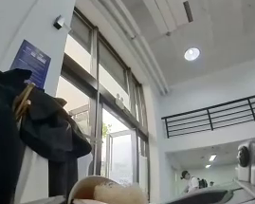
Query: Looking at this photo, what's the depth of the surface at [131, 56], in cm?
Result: 455.2cm
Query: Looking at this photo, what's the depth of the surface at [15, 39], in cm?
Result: 88.6cm
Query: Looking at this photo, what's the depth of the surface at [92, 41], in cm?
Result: 320.0cm
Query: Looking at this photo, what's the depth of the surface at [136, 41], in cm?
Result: 433.2cm
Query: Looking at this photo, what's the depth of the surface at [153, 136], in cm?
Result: 445.0cm
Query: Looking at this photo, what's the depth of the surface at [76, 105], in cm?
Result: 217.1cm
